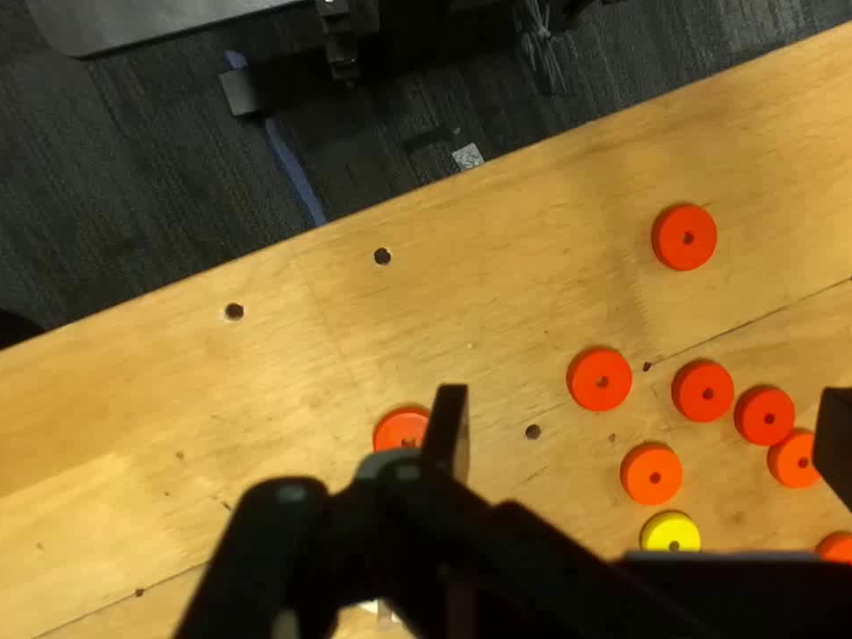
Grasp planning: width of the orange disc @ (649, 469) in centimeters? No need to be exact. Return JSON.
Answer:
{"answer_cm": 4}
